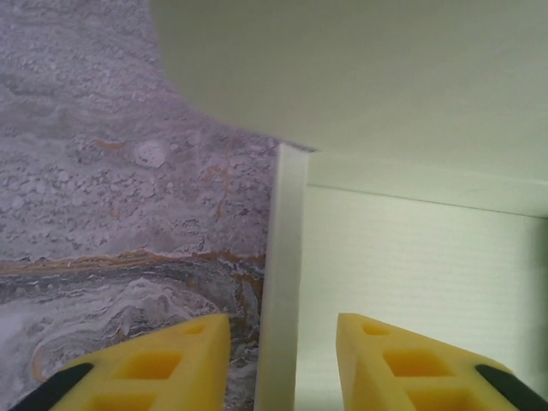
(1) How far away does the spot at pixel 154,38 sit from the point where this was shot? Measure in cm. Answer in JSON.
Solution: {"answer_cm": 12.6}
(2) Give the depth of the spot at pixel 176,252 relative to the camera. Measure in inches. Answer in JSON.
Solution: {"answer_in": 4.7}
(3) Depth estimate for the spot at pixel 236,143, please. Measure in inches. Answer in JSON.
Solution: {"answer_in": 5.1}
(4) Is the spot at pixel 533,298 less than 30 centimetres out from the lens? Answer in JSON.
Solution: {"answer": true}
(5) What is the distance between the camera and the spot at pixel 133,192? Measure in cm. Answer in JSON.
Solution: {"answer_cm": 11.8}
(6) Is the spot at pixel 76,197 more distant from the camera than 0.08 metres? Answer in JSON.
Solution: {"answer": true}
